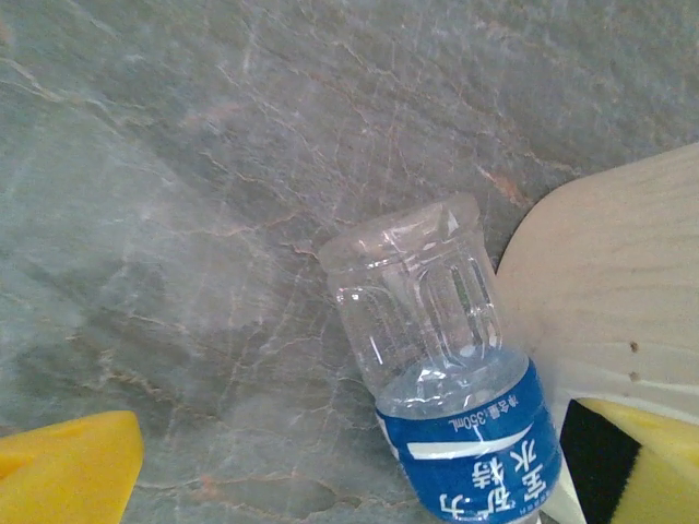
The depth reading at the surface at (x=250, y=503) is 17cm.
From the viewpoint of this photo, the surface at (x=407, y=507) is 20cm away.
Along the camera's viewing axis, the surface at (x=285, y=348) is 18cm out.
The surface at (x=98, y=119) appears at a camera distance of 15cm.
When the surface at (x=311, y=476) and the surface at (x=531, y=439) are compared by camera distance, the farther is the surface at (x=311, y=476).
